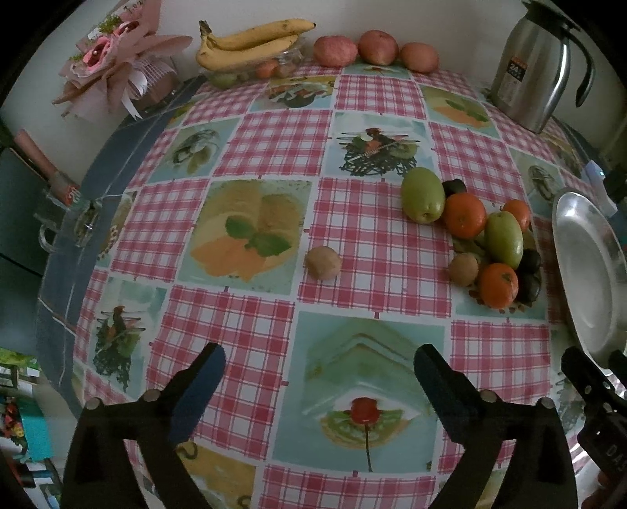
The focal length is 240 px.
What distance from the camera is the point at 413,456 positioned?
0.128 meters

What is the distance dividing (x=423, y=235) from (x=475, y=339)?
0.323 feet

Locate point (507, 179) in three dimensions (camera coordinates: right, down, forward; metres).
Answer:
(0.227, -0.115, 0.204)

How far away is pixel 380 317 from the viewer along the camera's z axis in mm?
173

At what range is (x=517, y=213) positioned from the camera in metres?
0.158

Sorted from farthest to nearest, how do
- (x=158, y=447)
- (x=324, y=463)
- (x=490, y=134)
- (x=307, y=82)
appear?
(x=307, y=82) → (x=490, y=134) → (x=324, y=463) → (x=158, y=447)

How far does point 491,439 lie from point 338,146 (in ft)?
0.881

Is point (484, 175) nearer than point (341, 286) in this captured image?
No

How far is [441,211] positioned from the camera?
0.169 m

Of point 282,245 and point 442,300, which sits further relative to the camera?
point 282,245

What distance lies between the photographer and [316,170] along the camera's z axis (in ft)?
0.737

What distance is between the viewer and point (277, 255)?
198mm

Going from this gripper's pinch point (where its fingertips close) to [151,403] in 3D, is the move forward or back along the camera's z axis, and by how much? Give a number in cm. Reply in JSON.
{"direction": "back", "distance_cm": 7.1}

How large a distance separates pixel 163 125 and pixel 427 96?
0.444 m

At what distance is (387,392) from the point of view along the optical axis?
5.96 inches

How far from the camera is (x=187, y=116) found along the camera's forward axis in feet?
0.974

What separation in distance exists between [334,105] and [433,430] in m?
0.366

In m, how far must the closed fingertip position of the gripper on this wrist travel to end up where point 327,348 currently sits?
0.042

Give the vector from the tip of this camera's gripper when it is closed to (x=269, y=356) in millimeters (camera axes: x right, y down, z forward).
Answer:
(-36, 25, 38)

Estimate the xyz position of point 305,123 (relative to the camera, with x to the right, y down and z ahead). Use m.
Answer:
(-0.014, -0.186, 0.252)

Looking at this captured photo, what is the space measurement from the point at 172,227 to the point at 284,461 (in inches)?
9.63

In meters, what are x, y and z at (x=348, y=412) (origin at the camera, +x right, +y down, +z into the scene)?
(0.021, 0.095, 0.148)

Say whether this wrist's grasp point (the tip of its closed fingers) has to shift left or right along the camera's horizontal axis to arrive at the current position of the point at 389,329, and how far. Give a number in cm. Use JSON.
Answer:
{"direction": "right", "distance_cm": 5.3}

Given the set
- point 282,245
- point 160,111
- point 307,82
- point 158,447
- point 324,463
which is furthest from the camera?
point 160,111

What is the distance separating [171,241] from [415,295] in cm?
23.6

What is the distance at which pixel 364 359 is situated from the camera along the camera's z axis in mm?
163

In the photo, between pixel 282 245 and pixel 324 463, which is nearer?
pixel 324 463
